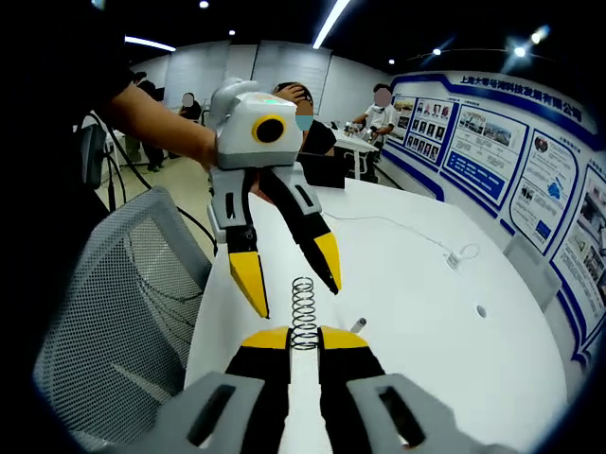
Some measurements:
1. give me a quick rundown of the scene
Two grippers with yellow tips are working over a white table, and the lower one is holding a coiled spring upright. A grey chair sits to the left and a wall of blue and white display panels runs along the right. A few people are in the background of the room.
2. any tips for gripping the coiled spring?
Grip gently so the coils don't bend.
3. Depth reading at point (172,158)? Tell me briefly.
About 2.923 m.
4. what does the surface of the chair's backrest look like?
It's a grey mesh with a fine woven texture.
